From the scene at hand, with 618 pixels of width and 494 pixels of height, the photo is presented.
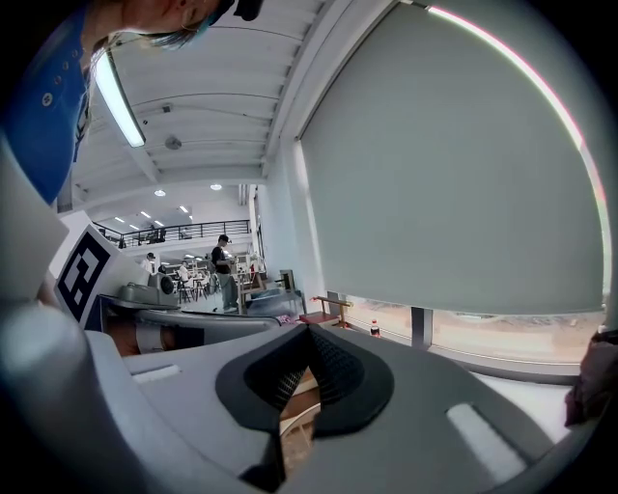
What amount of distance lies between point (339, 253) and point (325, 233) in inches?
9.79

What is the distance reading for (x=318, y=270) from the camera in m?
1.486

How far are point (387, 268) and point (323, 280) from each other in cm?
76.2

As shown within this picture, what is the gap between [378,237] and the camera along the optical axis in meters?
0.810

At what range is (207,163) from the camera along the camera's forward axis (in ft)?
7.158

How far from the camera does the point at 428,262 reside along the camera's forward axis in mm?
555

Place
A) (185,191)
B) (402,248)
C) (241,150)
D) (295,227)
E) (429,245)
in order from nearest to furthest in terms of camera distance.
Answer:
(429,245) → (402,248) → (295,227) → (241,150) → (185,191)

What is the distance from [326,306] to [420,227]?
1.213 metres

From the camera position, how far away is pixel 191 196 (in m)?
3.601

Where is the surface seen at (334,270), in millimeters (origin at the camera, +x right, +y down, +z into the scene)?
(224, 169, 1259)

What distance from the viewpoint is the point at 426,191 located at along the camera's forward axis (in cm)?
52.0

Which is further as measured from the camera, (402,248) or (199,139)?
(199,139)

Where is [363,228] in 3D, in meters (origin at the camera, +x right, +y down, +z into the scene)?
(0.352, -0.149, 0.905)

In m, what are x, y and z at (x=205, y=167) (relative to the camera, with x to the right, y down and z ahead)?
(-1.997, -1.622, 2.252)

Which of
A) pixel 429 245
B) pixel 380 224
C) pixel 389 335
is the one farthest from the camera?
pixel 389 335

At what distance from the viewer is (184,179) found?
2097 mm

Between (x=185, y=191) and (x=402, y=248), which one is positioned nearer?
(x=402, y=248)

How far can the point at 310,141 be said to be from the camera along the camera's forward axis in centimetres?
135.7

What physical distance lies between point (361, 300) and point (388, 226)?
2.556ft

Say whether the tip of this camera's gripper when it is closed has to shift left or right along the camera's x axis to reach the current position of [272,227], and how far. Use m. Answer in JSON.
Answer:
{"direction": "left", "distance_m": 0.592}

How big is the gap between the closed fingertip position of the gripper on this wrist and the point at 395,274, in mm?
783

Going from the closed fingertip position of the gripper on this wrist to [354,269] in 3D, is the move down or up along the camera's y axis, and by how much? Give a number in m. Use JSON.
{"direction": "down", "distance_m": 0.079}

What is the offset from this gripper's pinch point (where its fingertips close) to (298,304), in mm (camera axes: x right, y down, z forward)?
(-90, 467, 1277)

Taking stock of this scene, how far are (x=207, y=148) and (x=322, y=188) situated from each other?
7.178 feet

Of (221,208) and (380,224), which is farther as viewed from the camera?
(221,208)

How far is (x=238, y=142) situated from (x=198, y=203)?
9.309 feet

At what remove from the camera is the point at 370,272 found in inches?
35.06
